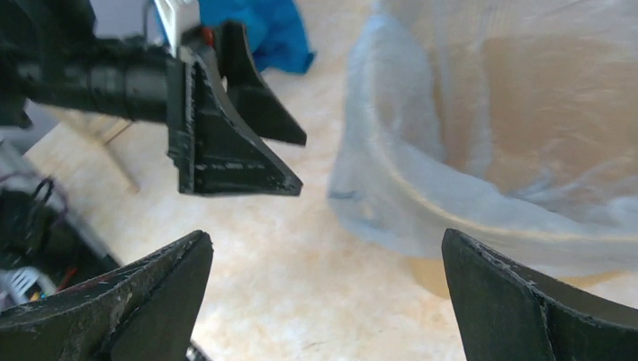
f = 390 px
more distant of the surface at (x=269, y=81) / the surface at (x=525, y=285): surface at (x=269, y=81)
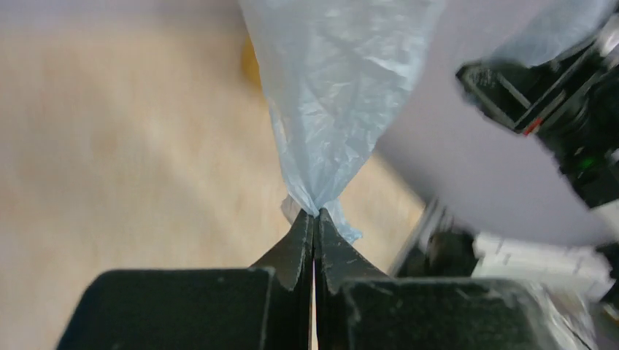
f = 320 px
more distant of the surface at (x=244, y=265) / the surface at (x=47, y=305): surface at (x=244, y=265)
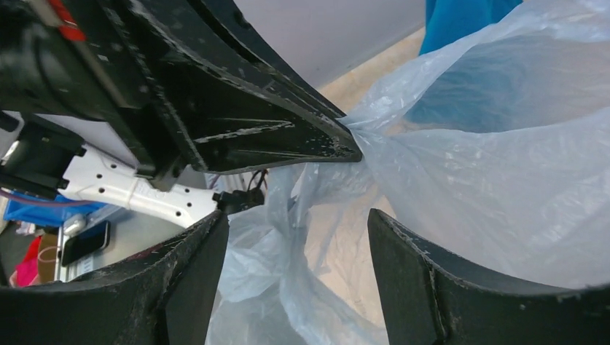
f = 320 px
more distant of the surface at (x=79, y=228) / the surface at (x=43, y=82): surface at (x=79, y=228)
